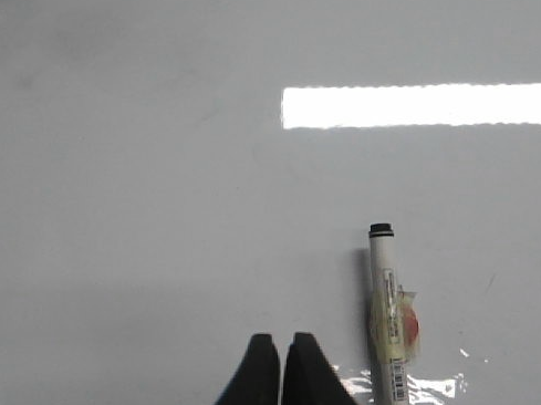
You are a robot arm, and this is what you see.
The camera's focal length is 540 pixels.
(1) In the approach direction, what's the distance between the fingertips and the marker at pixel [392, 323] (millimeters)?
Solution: around 181 millimeters
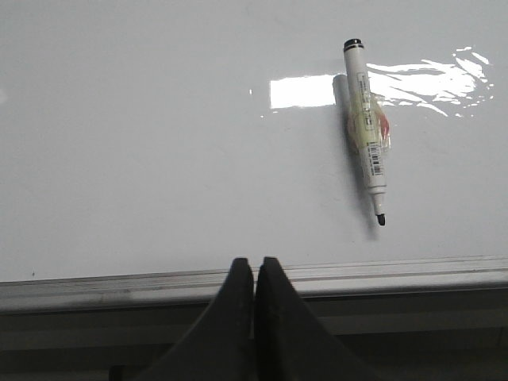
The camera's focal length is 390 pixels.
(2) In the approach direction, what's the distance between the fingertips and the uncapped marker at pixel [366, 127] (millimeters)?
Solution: around 171 millimeters
